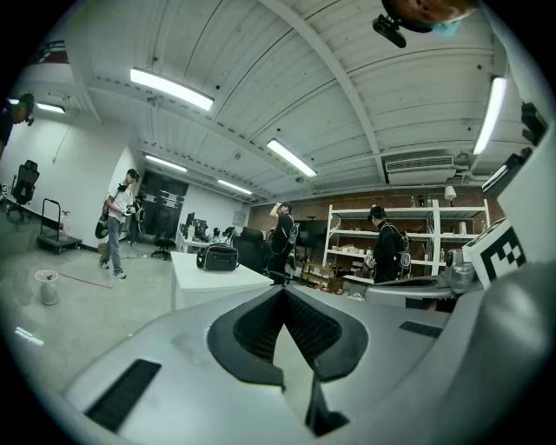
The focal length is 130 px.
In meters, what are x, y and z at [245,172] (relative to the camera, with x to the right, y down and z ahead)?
(-1.063, -1.516, 3.695)

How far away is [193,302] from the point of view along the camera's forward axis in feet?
1.676

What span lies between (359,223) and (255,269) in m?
2.464

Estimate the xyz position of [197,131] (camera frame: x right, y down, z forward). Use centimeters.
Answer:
(-168.9, -185.9, 207.6)

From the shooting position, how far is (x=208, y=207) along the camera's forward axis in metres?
4.655

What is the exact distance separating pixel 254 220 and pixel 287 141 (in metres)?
4.040

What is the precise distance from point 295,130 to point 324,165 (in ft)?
3.469

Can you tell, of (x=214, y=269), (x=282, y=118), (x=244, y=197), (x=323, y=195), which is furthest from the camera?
(x=244, y=197)

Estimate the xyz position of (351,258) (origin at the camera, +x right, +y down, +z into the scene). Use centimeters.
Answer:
(157.7, 79.3, 269.8)

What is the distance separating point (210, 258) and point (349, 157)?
276.6 cm

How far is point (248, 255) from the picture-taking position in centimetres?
163.5

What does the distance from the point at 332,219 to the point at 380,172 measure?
1551 millimetres

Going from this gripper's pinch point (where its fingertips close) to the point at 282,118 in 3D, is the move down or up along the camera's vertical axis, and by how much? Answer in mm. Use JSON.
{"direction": "up", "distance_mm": 1663}

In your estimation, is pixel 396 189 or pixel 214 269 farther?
pixel 396 189

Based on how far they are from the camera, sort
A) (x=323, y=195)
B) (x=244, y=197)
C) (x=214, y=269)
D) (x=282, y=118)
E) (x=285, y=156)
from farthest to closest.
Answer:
(x=244, y=197) → (x=323, y=195) → (x=285, y=156) → (x=282, y=118) → (x=214, y=269)

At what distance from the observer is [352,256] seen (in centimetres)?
269.9

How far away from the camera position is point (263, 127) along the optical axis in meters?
1.929

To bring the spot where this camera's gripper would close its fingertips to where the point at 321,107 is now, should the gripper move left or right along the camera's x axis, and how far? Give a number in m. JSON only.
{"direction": "right", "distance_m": 0.527}

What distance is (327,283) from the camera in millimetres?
2171

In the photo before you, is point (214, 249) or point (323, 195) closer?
point (214, 249)

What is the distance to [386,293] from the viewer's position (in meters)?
0.113

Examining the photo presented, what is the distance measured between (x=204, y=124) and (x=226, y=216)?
3774mm

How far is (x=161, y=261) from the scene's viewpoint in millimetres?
2386

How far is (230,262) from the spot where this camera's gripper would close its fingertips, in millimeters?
899

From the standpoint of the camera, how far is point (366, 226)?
2.637 m

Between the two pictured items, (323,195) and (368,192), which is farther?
(323,195)

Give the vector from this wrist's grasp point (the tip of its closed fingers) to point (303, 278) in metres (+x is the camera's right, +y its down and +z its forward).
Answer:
(0.567, 1.362, 3.082)
